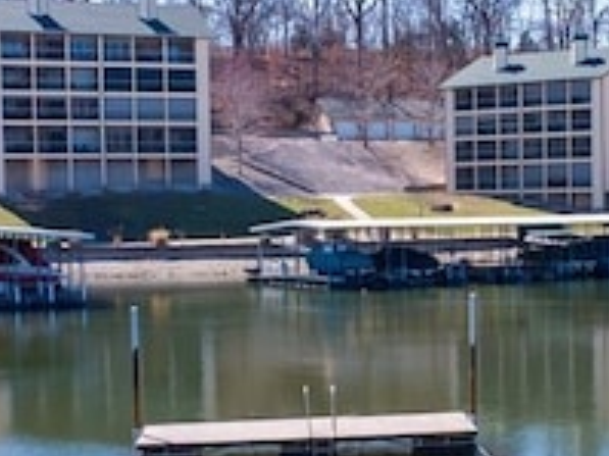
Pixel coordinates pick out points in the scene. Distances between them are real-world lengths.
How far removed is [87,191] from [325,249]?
62.6 feet

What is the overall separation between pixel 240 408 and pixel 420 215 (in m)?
45.2

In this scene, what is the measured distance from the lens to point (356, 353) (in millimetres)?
40980

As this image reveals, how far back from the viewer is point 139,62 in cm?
8129

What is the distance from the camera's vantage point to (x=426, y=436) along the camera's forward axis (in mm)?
26070

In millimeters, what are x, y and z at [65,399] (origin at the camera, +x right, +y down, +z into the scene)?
(-4865, 3525, 34071)

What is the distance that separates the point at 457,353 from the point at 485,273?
2407cm

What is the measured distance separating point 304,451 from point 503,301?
30.7 m

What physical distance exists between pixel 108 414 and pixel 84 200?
151ft

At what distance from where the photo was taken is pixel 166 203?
77333mm

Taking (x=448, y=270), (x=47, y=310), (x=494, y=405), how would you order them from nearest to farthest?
1. (x=494, y=405)
2. (x=47, y=310)
3. (x=448, y=270)

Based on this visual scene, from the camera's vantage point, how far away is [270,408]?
31.9 metres

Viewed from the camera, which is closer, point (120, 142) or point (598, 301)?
point (598, 301)

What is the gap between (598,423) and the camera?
29.4 metres

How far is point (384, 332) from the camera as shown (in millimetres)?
46324

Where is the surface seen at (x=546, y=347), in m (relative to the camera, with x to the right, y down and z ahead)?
(6.23, 3.08, 41.66)

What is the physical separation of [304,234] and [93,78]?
51.6 ft

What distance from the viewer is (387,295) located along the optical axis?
193 ft

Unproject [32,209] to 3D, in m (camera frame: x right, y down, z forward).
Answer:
(-12.31, -0.81, 76.06)

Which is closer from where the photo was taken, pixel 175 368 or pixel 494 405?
pixel 494 405

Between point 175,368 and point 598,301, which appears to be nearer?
point 175,368

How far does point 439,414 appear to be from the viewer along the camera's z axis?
1149 inches

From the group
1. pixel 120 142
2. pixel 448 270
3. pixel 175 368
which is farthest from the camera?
pixel 120 142
